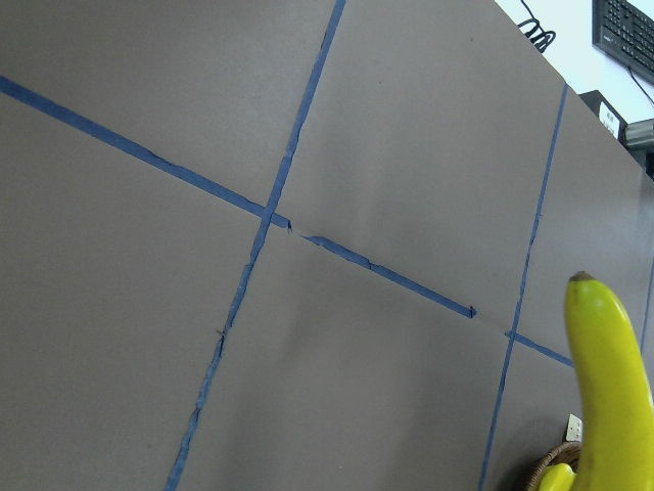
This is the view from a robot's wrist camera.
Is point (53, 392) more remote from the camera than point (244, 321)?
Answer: no
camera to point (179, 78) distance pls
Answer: 377mm
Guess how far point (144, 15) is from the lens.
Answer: 363mm
